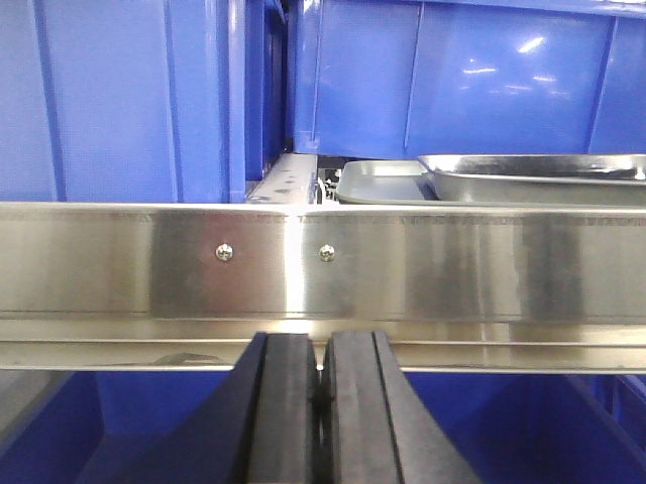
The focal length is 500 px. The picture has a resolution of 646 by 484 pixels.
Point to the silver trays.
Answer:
(534, 176)

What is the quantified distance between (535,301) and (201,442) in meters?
0.25

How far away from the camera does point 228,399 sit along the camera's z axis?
0.09m

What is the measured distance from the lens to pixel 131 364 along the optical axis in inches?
11.27

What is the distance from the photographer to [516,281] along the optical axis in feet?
0.91

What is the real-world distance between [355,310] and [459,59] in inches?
13.53

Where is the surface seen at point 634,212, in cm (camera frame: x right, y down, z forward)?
(17.2, -0.4, 26.4)

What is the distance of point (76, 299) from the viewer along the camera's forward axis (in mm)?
275

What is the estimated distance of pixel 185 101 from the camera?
11.29 inches

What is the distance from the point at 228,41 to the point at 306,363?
0.778 ft

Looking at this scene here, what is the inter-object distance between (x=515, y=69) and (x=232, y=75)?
13.72 inches

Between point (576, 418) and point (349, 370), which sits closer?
point (349, 370)

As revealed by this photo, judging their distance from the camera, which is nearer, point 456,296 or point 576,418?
point 456,296

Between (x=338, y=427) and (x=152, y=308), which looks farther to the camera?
(x=152, y=308)

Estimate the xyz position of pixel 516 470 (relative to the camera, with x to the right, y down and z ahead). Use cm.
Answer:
(35.0, 42.2, 84.3)

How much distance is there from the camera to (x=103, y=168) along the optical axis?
0.964 feet

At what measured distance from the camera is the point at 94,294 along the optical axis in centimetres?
27.4

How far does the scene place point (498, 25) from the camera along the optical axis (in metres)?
0.50
